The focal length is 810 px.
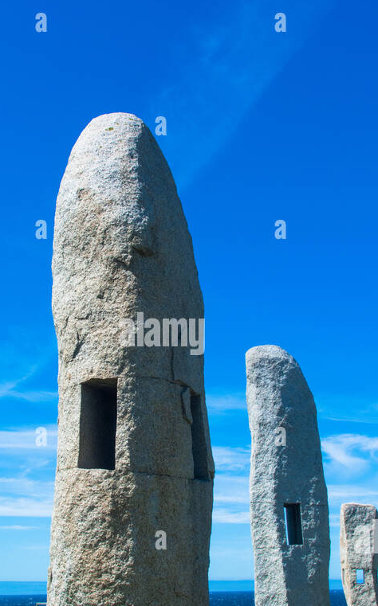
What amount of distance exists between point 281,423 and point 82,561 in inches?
347

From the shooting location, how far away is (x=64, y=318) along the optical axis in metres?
9.00

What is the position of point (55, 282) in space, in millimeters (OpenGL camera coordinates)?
(-1542, 235, -9382)

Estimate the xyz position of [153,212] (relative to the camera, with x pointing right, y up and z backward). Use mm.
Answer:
(-394, 993, -9053)

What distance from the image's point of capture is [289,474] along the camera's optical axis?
52.7ft

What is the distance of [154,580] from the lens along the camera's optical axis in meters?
7.95

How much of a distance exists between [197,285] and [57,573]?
3.80 meters

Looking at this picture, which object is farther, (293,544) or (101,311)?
(293,544)

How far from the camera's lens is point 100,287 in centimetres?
873

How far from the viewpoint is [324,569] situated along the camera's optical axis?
1573 centimetres

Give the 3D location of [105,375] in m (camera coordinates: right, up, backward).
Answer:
(-0.87, -0.76, -8.43)

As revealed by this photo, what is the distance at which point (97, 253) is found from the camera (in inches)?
348

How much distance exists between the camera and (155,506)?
26.8 feet

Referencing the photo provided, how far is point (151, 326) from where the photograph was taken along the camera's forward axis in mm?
8657

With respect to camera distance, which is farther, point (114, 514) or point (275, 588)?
point (275, 588)

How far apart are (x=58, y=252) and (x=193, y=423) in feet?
8.37

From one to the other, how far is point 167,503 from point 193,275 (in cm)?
289

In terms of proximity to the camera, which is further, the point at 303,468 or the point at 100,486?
the point at 303,468

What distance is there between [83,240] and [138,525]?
3155 millimetres

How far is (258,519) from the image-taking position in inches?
628

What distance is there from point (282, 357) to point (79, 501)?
9.25 metres
